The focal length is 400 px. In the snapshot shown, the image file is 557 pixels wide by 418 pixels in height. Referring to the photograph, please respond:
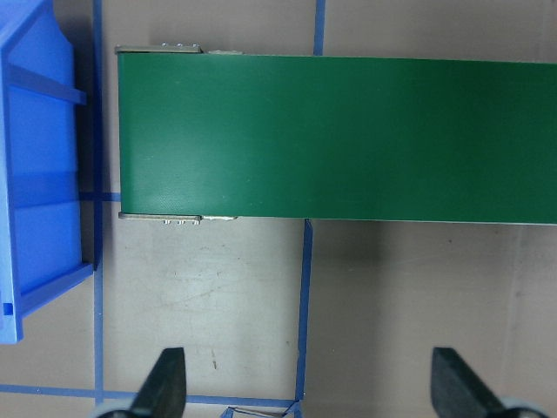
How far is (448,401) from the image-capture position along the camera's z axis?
130 millimetres

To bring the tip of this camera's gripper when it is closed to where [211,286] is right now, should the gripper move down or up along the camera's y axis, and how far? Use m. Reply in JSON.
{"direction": "down", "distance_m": 0.030}

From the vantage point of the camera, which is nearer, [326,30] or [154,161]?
[154,161]

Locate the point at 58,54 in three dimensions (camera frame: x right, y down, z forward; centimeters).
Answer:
(-22.1, -15.6, 40.1)

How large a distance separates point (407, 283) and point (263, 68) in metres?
0.286

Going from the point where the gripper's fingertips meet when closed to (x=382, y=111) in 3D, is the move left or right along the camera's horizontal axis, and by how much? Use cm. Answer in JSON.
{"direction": "right", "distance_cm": 8.3}

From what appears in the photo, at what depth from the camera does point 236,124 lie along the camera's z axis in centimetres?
38.0

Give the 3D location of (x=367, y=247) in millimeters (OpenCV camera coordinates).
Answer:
(99, 42, 462)

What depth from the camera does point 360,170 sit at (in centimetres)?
38.4

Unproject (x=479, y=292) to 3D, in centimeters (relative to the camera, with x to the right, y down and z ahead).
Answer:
(23.0, 9.4, 46.7)

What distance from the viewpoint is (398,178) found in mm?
385

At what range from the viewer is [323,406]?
484 millimetres

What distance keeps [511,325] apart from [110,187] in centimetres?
48.9

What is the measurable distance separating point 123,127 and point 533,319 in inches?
19.61

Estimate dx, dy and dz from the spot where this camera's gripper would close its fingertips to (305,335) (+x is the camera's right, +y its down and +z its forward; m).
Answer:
(0.016, 0.089, 0.314)

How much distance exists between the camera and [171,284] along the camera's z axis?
0.468m

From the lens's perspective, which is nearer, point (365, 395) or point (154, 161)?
point (154, 161)

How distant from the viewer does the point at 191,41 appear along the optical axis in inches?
17.20

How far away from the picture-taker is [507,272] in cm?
46.4

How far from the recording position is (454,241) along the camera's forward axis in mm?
460

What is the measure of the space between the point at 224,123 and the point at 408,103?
0.173 m

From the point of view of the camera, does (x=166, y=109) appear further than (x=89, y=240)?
No

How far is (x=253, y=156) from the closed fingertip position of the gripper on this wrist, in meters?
0.251

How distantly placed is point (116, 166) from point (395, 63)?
0.313 metres

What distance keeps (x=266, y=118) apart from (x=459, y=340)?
0.340 m
